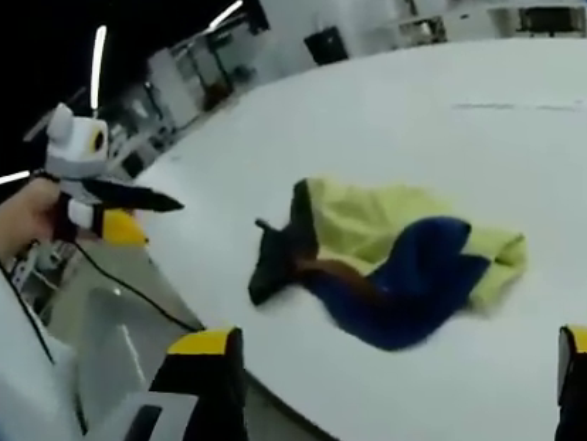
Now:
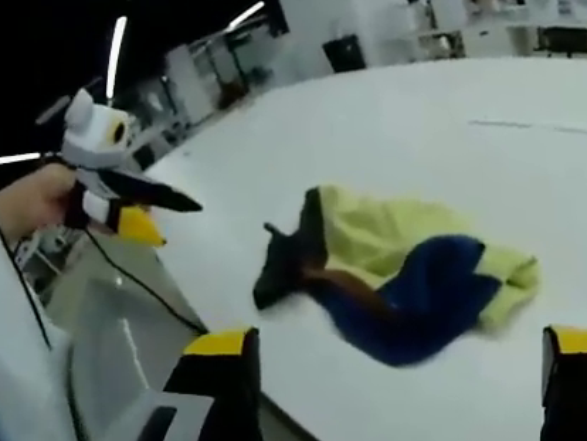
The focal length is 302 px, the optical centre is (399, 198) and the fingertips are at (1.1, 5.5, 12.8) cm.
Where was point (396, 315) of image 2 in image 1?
[387, 299]
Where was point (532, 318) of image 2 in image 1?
[522, 294]
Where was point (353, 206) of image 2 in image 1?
[341, 195]
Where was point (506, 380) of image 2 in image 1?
[500, 358]
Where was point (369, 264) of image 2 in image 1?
[358, 251]
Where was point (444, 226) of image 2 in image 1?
[429, 208]
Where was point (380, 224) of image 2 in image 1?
[368, 212]
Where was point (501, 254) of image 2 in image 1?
[488, 233]
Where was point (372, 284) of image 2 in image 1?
[362, 270]
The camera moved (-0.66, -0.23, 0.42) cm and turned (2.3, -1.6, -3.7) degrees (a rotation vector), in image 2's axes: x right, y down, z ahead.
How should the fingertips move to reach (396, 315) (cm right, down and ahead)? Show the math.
Same point in image 1: (387, 299)
Lens distortion: small
Corrected for the turn = (387, 299) rotated by (-2.3, 1.6, 3.7) degrees = (388, 312)
Disparity in x = 388 - 396 = -8 px, too small to triangulate
Depth by eye ≈ 24.0 cm
Right of the camera ≈ -0.2 cm
Down from the camera ≈ 9.8 cm
Offset = (right, down, depth) - fingertips = (-0.2, 9.8, 24.0) - (1.1, 5.5, 12.8) = (-1.3, 4.3, 11.2) cm
If I closed now, would that point be between the fingertips? no
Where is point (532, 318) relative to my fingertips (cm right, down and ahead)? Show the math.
Same point in image 1: (522, 294)
Lens distortion: too large to triangulate
Depth by eye ≈ 23.6 cm
Right of the camera ≈ 12.0 cm
Down from the camera ≈ 10.7 cm
Offset = (right, down, depth) - fingertips = (12.0, 10.7, 23.6) - (1.1, 5.5, 12.8) = (10.9, 5.2, 10.8) cm
If I closed now, would that point be between the fingertips? no
